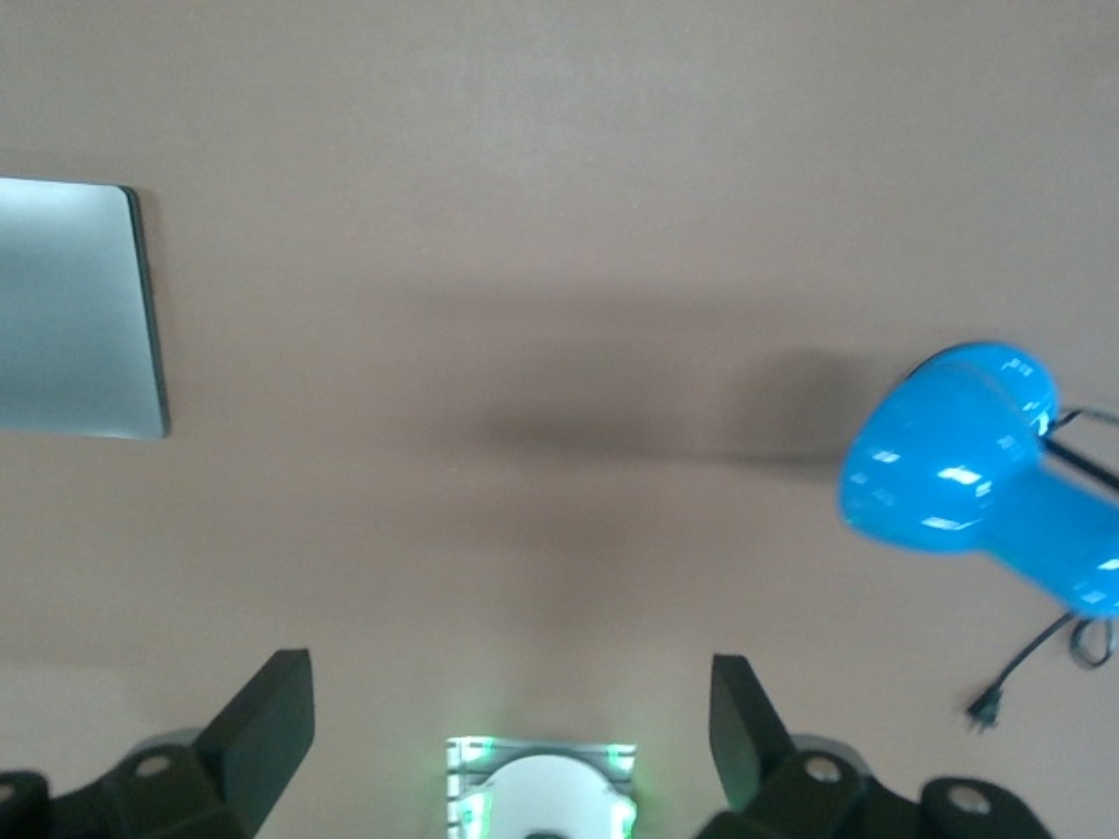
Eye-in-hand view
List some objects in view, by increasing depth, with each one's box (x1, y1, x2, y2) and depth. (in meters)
1. blue desk lamp: [839, 343, 1119, 619]; 0.338 m
2. silver laptop: [0, 178, 168, 439]; 0.565 m

